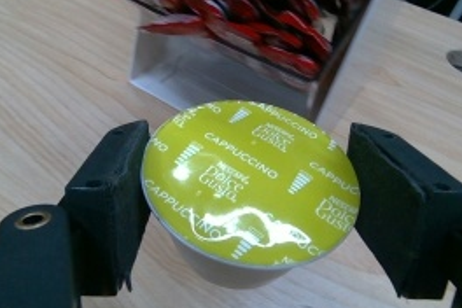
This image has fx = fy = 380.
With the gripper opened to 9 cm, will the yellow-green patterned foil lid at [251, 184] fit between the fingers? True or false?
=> true
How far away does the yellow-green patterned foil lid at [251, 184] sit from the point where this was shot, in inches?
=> 3.3
